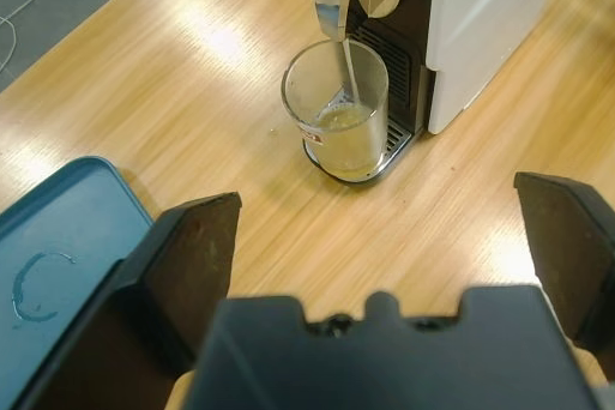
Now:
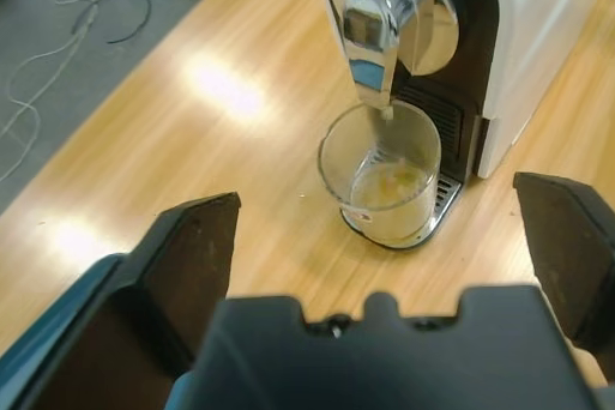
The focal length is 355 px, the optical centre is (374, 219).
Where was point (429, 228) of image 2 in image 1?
[378, 168]
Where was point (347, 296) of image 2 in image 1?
[299, 220]
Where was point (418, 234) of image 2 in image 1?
[368, 171]
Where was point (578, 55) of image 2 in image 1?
[536, 39]
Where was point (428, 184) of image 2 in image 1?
[376, 119]
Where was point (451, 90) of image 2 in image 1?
[402, 38]
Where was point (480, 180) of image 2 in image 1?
[430, 135]
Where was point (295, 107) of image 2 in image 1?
[275, 46]
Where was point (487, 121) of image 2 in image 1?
[433, 74]
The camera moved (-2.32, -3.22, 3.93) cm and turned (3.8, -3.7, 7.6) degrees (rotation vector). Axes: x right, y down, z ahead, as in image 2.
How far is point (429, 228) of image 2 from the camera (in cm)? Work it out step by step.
Same point in image 1: (378, 168)
Lens distortion: small
With the camera's turn undone = (378, 168) rotated by (-3.8, 3.7, -7.6) degrees = (396, 190)
Disparity in y = 190 - 228 = -38 px
Pixels from centre = 190 - 219 = -29 px
Depth = (focal length * move down - pixels from centre * move ahead) / disparity = (355 * (-3.22) - (-29) * 3.93) / (-38) = (-1143.1 - (-113.97)) / (-38) = -1029.13 / (-38) = 27.1 cm
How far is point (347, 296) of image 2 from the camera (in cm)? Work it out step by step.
Same point in image 1: (299, 220)
Lens distortion: small
With the camera's turn undone = (299, 220) rotated by (-3.8, 3.7, -7.6) degrees = (325, 252)
Disparity in y = 252 - 296 = -44 px
Pixels from centre = 252 - 219 = 33 px
Depth = (focal length * move down - pixels from centre * move ahead) / disparity = (355 * (-3.22) - 33 * 3.93) / (-44) = (-1143.1 - 129.69) / (-44) = -1272.79 / (-44) = 28.9 cm
